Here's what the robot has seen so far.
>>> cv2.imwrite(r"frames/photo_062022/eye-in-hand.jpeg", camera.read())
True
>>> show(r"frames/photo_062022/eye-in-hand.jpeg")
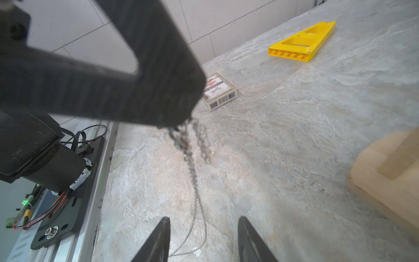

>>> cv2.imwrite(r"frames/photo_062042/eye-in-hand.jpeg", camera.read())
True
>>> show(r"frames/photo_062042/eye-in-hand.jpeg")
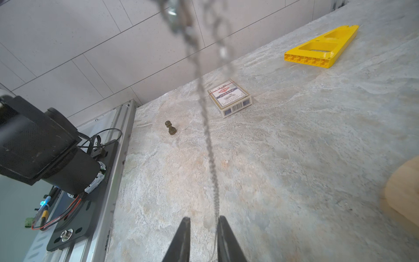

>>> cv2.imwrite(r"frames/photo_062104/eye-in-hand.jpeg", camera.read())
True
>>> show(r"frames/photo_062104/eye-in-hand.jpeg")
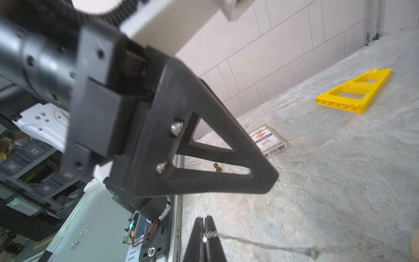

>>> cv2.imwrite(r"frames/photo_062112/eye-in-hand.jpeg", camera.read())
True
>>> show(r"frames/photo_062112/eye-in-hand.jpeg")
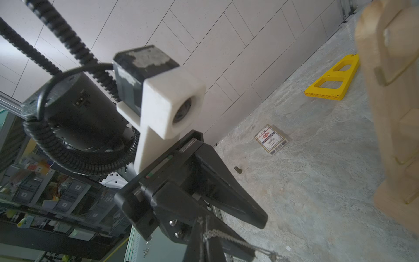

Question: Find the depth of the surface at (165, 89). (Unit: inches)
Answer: Roughly 3 in from the viewpoint.

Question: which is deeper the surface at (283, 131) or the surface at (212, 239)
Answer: Probably the surface at (283, 131).

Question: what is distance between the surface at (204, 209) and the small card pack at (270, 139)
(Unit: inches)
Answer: It comes to 15 in.

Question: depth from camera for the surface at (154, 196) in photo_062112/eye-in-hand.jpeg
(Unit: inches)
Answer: Maybe 4 in.

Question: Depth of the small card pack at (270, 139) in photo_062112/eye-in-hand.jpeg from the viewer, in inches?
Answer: Roughly 17 in from the viewpoint.

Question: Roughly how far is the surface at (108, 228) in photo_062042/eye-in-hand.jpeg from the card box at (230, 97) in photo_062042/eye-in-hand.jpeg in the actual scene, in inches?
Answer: My estimate is 11 in.

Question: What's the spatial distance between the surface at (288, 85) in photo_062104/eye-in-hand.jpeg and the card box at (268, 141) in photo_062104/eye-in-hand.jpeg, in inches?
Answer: About 13 in, straight-line.

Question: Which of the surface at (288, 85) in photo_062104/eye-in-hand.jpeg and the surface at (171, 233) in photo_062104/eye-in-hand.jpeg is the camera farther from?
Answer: The surface at (288, 85) in photo_062104/eye-in-hand.jpeg, it's more distant.

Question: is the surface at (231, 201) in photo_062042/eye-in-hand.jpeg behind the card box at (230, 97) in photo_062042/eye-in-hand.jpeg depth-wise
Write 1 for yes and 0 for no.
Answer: 0

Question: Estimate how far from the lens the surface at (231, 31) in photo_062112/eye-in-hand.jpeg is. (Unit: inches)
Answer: Roughly 21 in from the viewpoint.

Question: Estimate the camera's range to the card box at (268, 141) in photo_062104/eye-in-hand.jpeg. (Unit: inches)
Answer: Estimated at 14 in.

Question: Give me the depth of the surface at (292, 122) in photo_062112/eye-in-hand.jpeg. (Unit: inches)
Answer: About 17 in.

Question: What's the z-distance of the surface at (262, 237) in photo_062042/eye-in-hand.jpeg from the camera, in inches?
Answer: Estimated at 6 in.

